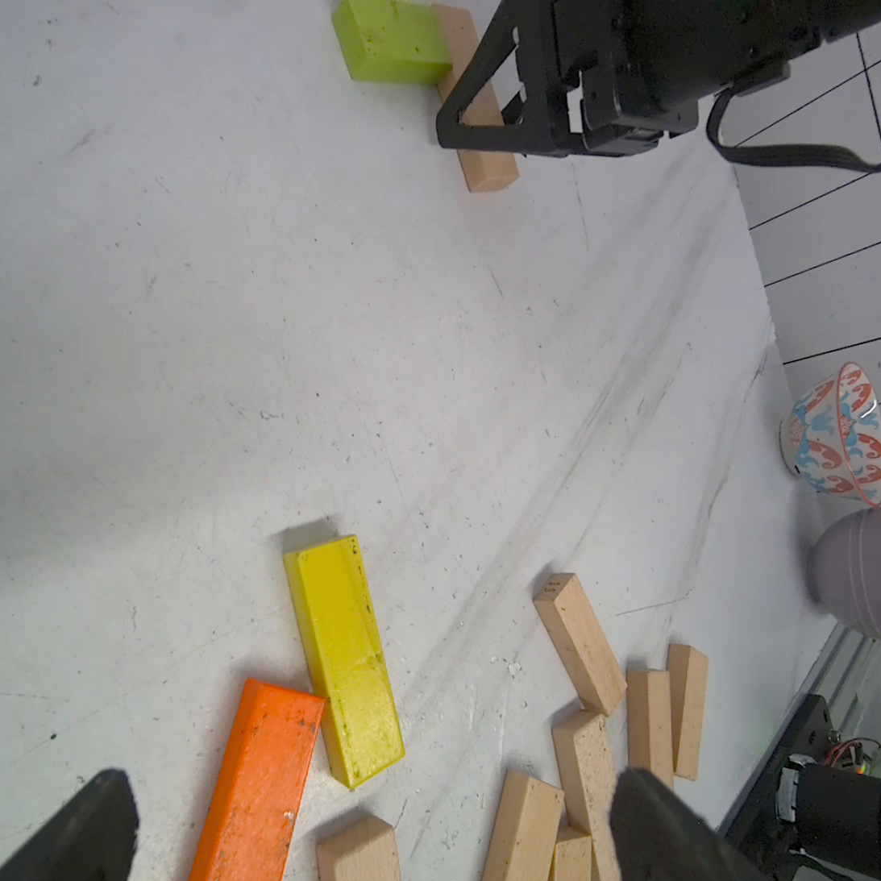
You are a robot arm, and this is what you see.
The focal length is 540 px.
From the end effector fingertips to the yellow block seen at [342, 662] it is 120 millimetres.
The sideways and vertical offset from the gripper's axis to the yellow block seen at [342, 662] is 7 millimetres left and 66 millimetres down.
